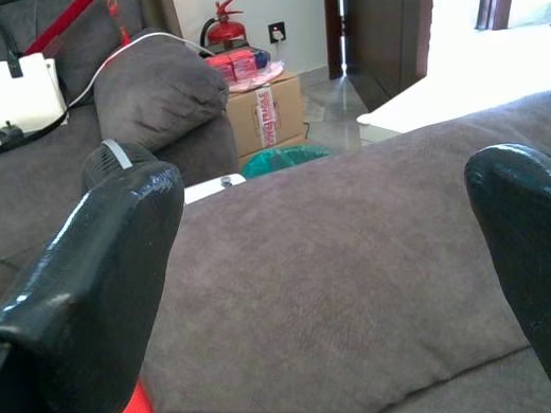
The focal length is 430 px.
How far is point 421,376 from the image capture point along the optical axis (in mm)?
398

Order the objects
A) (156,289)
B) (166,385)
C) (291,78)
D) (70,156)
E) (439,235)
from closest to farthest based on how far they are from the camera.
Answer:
1. (156,289)
2. (166,385)
3. (439,235)
4. (70,156)
5. (291,78)

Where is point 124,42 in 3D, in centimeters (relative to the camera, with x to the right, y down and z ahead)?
(-41.6, -45.0, 114.8)

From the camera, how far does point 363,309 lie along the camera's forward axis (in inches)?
15.32

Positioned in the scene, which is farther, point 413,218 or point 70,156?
point 70,156

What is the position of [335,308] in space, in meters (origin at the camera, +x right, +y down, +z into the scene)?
(0.053, 0.091, 0.386)

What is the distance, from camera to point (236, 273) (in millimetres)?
395

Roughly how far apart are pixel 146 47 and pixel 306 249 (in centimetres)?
84.4

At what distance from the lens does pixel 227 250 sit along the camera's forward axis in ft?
1.347

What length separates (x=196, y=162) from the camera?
2.959 ft

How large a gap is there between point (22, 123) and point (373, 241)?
93.5 cm

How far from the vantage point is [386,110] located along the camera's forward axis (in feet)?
3.478

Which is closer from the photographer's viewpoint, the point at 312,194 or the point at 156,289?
the point at 156,289

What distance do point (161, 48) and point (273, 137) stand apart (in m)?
0.378

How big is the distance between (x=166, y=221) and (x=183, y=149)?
809 mm

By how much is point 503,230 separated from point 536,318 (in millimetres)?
18

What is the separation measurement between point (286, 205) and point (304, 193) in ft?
0.087

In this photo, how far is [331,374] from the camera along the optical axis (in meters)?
0.372

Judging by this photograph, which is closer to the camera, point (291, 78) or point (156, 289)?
point (156, 289)

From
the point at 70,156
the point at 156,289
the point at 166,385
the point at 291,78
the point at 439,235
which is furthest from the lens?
the point at 291,78

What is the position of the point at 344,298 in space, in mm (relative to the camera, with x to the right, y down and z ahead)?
(62, 82, 390)

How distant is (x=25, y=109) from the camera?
0.998 meters

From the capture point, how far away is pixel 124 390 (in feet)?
0.241
